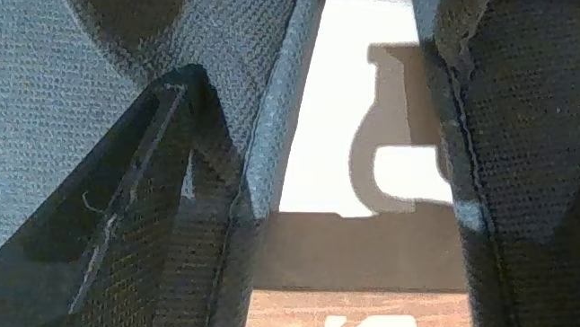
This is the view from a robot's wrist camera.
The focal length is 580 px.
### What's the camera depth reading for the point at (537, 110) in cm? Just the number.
12.1

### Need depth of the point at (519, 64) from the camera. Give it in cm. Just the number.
12.3

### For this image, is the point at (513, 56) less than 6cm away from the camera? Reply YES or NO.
NO

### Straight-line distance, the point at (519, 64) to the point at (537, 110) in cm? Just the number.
1.2

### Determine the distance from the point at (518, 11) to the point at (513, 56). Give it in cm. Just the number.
1.2

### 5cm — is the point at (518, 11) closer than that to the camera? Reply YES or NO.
NO

